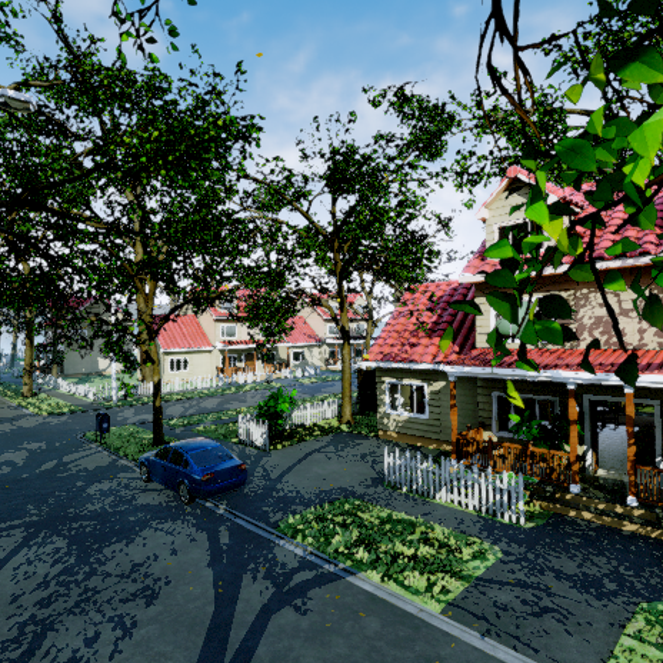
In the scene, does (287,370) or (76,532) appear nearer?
(76,532)

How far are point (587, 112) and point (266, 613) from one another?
108ft

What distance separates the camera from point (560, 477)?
1316 cm

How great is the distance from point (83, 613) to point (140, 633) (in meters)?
1.32

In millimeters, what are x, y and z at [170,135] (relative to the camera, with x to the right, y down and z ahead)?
(-3320, -4017, 9093)

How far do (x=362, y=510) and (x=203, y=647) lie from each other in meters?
5.84

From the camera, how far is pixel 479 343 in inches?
616

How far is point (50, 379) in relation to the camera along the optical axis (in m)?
41.6

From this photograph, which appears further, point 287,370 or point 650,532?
point 287,370

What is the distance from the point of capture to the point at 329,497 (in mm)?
12975

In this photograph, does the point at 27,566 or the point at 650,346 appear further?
the point at 650,346

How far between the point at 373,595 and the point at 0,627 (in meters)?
6.37

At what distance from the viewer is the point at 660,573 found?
907cm

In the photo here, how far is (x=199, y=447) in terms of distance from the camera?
44.3 ft

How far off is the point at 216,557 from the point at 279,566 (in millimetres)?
1430

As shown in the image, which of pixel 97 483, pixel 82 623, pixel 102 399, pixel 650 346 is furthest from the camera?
pixel 102 399

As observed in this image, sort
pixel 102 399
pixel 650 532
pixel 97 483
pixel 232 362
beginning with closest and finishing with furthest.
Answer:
pixel 650 532 → pixel 97 483 → pixel 102 399 → pixel 232 362

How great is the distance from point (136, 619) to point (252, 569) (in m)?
2.38

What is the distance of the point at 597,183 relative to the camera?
63.5 inches

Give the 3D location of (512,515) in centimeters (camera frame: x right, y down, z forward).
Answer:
(427, 440, 1135)

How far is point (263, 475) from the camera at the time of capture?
15.0m

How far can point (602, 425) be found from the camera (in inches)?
750

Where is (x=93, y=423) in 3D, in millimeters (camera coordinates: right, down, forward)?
(-13271, 5124, 24522)
